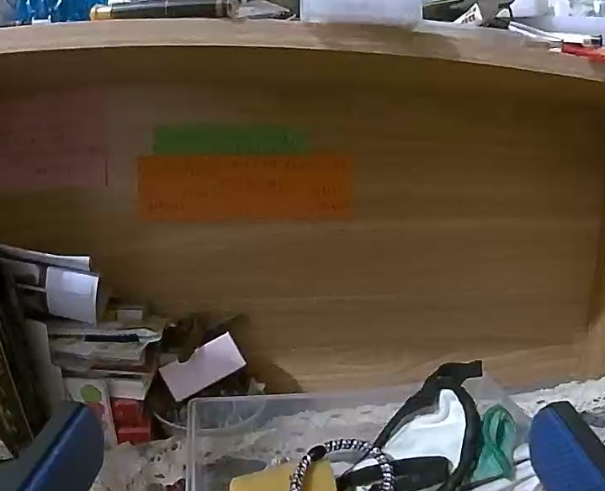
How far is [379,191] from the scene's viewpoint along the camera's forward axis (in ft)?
1.638

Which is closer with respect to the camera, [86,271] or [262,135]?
[86,271]

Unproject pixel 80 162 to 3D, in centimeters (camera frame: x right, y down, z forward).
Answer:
(-20.6, -7.8, 44.5)

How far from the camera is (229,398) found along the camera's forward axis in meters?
0.387

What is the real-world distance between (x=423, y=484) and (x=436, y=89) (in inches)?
13.05

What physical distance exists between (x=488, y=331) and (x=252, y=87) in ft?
1.200

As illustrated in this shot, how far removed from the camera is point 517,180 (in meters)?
0.519

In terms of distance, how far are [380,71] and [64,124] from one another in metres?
0.289

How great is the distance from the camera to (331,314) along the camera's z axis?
519mm

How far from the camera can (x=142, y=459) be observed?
34.1 centimetres

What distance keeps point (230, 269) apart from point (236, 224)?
0.044 meters

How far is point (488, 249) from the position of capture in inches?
20.93

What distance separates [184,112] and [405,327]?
31.2 cm

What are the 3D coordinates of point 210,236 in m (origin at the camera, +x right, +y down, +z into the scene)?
(-0.086, -0.009, 0.482)

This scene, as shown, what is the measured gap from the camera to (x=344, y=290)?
515mm

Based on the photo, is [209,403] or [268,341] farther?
[268,341]

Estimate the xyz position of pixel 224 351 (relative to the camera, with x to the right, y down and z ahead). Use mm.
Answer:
(-68, 91, 436)

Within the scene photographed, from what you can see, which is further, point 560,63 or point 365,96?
point 365,96

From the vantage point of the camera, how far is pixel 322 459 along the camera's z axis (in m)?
0.302

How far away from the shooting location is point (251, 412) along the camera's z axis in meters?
0.395

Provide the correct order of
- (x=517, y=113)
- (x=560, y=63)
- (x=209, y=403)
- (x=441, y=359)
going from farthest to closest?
(x=441, y=359) > (x=517, y=113) > (x=209, y=403) > (x=560, y=63)

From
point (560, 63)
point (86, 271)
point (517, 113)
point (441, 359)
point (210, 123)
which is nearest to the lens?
point (560, 63)

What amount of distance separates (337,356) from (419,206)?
0.577 feet
